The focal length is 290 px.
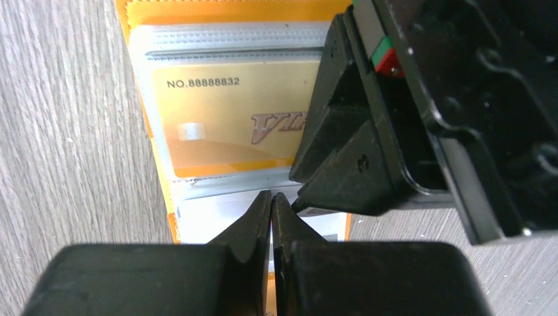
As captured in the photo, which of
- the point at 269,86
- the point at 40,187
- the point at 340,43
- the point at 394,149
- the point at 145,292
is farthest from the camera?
the point at 40,187

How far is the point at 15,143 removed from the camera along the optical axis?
11.9 centimetres

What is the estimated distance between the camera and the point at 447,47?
0.06 meters

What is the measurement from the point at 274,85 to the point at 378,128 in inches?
2.13

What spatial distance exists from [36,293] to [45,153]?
0.395 ft

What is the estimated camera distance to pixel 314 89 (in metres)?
0.11

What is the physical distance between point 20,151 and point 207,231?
8.8 cm

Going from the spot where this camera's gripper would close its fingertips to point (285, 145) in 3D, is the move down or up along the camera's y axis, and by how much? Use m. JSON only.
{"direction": "up", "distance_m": 0.025}

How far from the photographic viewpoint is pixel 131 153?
13.1 cm

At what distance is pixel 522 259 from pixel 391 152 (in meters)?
0.27

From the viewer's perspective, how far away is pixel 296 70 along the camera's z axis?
10.9cm

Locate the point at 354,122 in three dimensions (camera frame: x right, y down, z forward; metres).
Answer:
(0.028, -0.014, 0.102)

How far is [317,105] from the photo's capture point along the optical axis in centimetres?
10.5

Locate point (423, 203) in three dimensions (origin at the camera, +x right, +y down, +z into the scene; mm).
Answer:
(32, 9, 61)

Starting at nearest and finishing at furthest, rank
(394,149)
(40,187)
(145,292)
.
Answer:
(145,292) → (394,149) → (40,187)

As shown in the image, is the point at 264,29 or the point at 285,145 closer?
the point at 264,29

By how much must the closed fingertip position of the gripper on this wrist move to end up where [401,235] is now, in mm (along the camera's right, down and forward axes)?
(90, 33, 47)

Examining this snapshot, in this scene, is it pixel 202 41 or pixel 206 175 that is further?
pixel 206 175

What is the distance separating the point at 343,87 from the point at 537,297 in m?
0.34

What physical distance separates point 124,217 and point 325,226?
4.25 inches

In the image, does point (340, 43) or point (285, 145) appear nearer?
point (340, 43)

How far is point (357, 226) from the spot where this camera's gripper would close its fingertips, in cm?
7.0

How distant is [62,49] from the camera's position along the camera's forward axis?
4.22 inches

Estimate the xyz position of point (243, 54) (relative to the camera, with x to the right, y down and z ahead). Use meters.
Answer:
(-0.012, -0.039, 0.103)

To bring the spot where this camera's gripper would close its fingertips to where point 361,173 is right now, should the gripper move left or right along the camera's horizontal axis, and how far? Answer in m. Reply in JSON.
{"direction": "right", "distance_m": 0.025}

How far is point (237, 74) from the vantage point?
10.4 cm

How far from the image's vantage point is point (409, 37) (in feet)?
0.20
